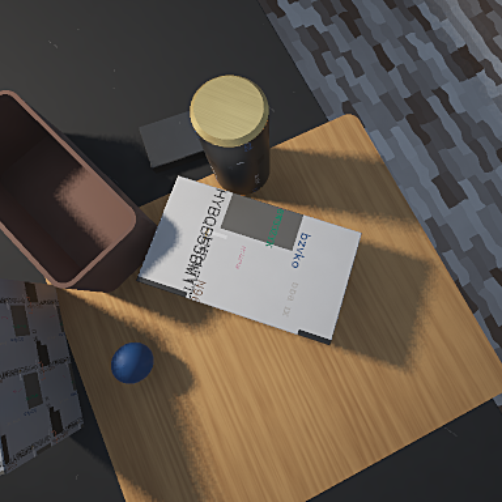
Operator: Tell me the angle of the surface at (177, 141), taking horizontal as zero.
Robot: approx. 0 deg
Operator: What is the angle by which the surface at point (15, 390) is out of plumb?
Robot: approx. 0 deg
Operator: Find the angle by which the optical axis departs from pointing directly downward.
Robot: approx. 11 deg
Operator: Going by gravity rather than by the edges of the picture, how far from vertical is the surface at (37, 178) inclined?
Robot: approx. 90 deg
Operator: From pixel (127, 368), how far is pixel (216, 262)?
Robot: approx. 13 cm
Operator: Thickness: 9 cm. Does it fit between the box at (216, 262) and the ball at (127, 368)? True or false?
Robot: false
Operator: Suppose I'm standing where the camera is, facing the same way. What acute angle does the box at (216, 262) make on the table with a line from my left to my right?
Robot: approx. 19 deg
